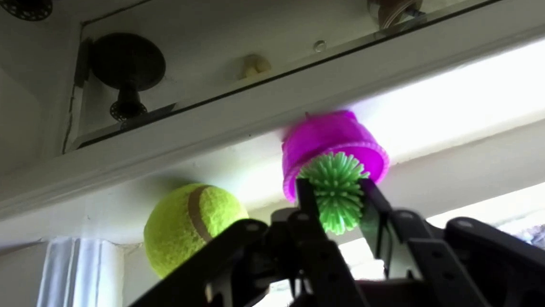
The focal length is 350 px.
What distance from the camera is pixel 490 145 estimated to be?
250 mm

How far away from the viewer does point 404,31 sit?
0.243 metres

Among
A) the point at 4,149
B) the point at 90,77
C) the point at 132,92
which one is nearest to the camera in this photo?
the point at 4,149

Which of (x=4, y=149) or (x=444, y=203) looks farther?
(x=4, y=149)

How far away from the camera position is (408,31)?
9.46 inches

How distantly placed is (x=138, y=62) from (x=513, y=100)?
429 mm

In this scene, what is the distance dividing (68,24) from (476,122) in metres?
0.432

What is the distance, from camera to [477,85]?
0.208 meters

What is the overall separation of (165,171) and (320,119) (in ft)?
0.326

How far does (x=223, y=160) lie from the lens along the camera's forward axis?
0.712 ft

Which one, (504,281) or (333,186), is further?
(333,186)

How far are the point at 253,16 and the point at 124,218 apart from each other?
330 millimetres

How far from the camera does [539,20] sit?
0.200 meters

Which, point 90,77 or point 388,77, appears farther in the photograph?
point 90,77

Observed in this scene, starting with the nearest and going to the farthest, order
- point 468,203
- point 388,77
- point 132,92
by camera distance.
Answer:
1. point 388,77
2. point 468,203
3. point 132,92

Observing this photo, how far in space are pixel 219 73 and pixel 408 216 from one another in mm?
453

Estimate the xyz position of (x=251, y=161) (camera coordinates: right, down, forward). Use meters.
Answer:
(-0.014, 0.005, 0.223)

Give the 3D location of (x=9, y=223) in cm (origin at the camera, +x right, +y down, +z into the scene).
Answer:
(-16.9, 4.5, 22.5)

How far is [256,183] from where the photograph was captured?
0.244 metres

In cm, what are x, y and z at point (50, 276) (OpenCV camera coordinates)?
(-14.7, 8.1, 23.2)

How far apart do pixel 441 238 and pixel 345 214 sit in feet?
0.150

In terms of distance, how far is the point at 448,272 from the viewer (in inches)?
3.55

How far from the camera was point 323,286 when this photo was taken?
8.5 centimetres
